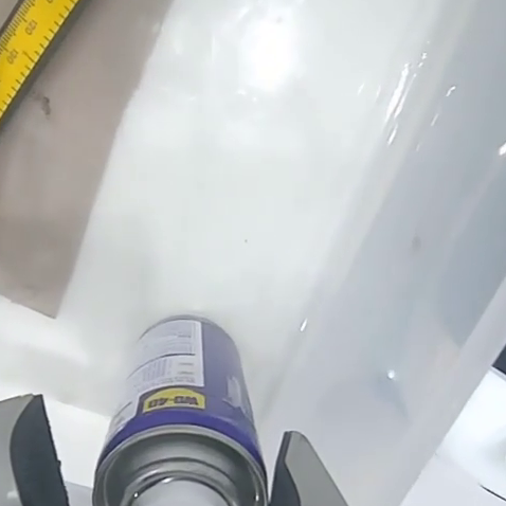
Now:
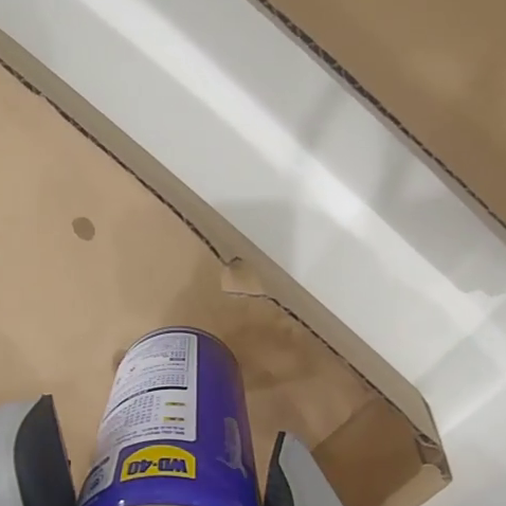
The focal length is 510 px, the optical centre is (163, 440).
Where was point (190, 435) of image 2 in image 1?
moved
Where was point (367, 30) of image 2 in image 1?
out of view
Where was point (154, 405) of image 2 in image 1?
moved
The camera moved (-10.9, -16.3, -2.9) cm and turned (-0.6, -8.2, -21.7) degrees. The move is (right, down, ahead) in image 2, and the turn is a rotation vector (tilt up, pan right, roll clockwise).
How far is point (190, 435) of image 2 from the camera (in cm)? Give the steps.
Match in image 1: it moved, so can't triangulate
Depth by eye ≈ 11.9 cm
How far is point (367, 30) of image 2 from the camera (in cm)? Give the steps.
Match in image 1: out of view, so can't triangulate
Depth by eye ≈ 14.7 cm
